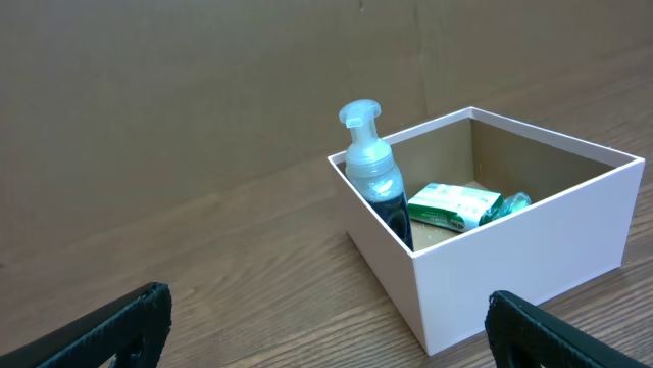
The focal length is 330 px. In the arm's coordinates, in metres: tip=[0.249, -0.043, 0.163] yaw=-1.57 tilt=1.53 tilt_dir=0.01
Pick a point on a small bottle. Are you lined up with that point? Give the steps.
Small bottle: pixel (372, 170)
Spot straight below the gripper: below the image
Offset right in the image ≈ 0.025 m
Offset up in the image ≈ 0.185 m
Image right, in the arm's axes = (cos(yaw), sin(yaw)) = (cos(-1.57), sin(-1.57)) = (0.001, -1.000)
Image up, in the arm's axes = (-sin(yaw), cos(yaw)) = (1.000, 0.001)
Move = offset right · image right + offset up · image up = 0.025 · (0.001, -1.000) + 0.185 · (1.000, 0.001) = (0.185, -0.025) m
Goal = tip + move = (0.249, -0.043) + (0.185, -0.025) = (0.434, -0.068) m
Distance to move = √(0.185² + (-0.025)²) = 0.187 m
Lined up (within 0.02 m)? 0.187 ≥ 0.02, so no
